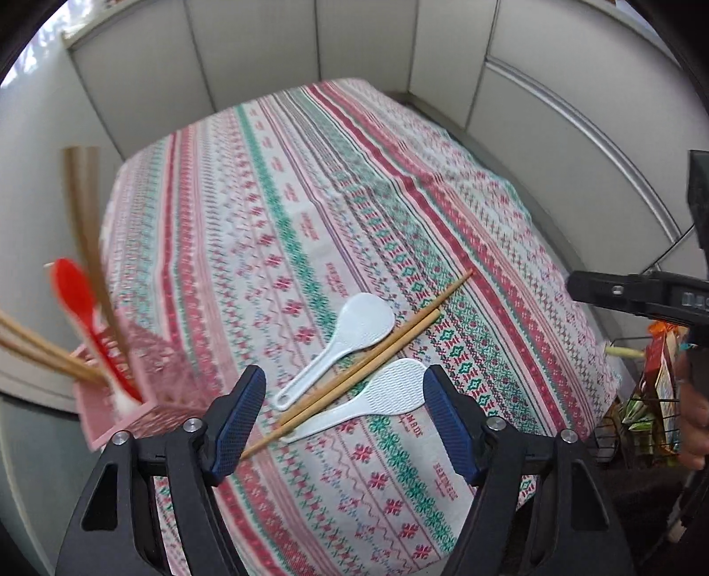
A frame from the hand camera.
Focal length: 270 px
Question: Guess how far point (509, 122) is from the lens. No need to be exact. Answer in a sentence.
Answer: Seen from the camera, point (509, 122) lies at a depth of 23 inches.

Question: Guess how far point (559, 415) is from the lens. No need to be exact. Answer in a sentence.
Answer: Seen from the camera, point (559, 415) lies at a depth of 8 inches.

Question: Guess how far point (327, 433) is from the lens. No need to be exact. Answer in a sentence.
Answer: Seen from the camera, point (327, 433) lies at a depth of 8 inches.

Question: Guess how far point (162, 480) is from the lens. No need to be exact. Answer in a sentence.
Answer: Seen from the camera, point (162, 480) lies at a depth of 7 inches.

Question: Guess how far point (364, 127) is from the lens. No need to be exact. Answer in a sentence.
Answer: Seen from the camera, point (364, 127) lies at a depth of 15 inches.

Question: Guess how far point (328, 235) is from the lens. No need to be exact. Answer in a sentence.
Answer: Seen from the camera, point (328, 235) lies at a depth of 11 inches.

